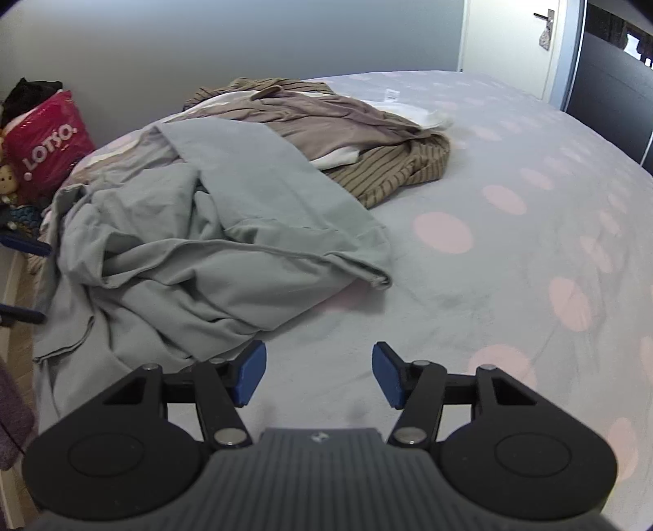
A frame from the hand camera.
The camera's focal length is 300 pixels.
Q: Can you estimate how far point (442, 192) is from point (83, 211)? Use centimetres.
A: About 44.4cm.
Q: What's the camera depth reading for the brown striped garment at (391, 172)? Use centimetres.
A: About 37.4cm.
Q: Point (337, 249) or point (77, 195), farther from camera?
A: Point (77, 195).
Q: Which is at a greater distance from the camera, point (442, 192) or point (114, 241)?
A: Point (442, 192).
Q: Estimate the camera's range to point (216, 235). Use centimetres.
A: About 28.9cm.
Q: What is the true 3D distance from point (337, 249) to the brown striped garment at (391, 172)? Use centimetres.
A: About 16.2cm.
